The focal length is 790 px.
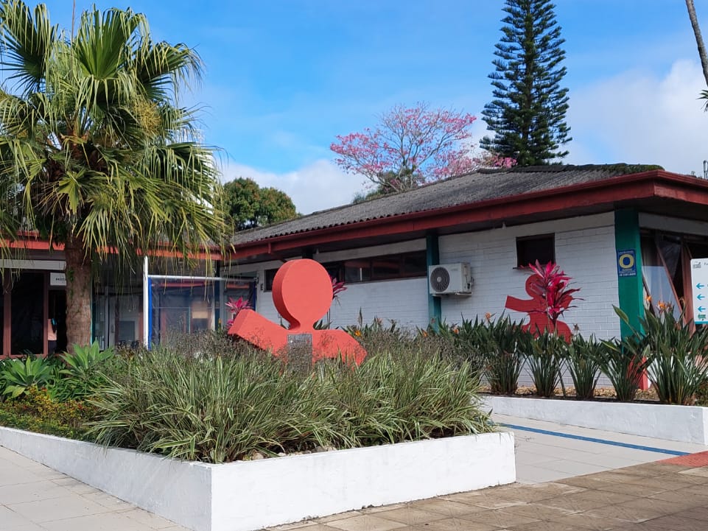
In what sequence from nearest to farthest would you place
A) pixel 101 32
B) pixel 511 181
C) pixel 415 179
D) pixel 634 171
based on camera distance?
1. pixel 101 32
2. pixel 634 171
3. pixel 511 181
4. pixel 415 179

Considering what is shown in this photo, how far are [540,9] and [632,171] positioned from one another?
23.6m

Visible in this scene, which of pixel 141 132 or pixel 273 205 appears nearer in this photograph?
pixel 141 132

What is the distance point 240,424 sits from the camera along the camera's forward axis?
594 cm

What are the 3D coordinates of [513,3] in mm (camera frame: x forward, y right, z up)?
(34929, 6857, 11368)

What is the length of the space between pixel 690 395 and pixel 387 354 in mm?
4520

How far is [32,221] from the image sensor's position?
978 centimetres

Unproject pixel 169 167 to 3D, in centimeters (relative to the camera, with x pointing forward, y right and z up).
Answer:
(994, -236, 125)

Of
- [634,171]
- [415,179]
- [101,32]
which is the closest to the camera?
[101,32]

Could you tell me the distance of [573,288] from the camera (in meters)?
12.9

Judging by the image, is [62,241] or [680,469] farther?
[62,241]

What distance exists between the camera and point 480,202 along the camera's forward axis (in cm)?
1296

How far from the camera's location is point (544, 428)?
10584 millimetres

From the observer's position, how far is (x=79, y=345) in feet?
32.2

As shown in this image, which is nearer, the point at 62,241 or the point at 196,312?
the point at 62,241

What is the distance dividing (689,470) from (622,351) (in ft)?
9.02

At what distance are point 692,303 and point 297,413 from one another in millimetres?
8838

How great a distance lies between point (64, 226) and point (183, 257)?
161cm

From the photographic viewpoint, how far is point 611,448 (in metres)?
9.29

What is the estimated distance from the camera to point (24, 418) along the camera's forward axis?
8265mm

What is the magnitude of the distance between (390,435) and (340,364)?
1109 mm

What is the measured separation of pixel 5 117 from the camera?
30.3 feet

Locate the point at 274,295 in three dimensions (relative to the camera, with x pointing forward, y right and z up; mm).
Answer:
(9066, -919, -348)
